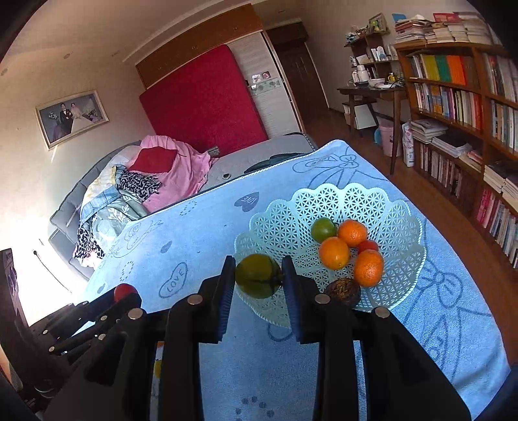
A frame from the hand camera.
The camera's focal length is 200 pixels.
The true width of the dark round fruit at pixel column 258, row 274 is 2.8 centimeters.
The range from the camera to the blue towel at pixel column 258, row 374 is 15.4 centimeters.
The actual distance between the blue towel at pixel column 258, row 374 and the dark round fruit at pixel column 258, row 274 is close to 13.7 centimeters.
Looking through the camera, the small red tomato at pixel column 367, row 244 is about 20.4 centimeters away.
